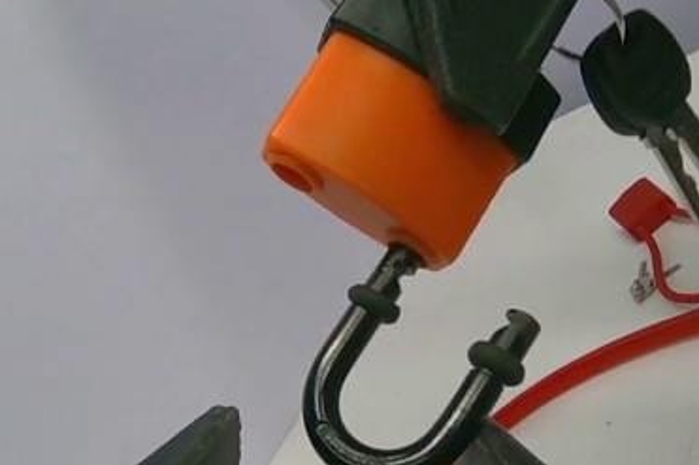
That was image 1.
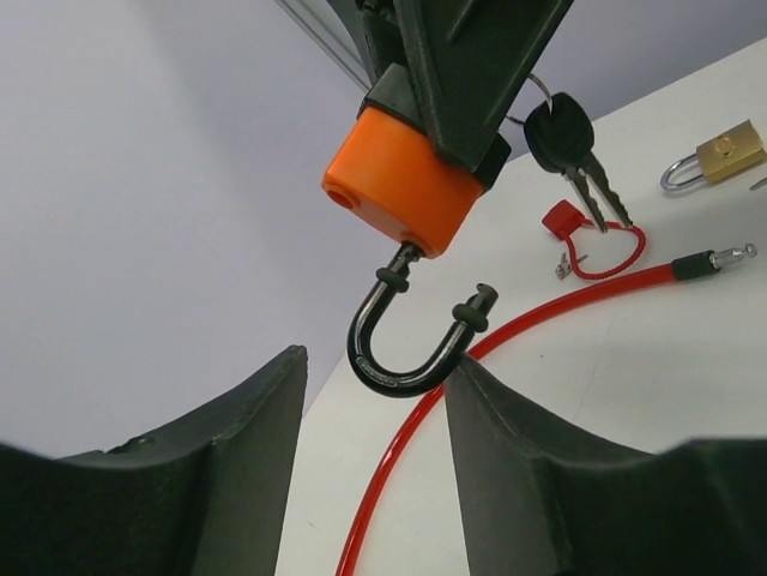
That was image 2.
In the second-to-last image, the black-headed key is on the right.
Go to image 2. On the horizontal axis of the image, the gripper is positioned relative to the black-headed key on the left.
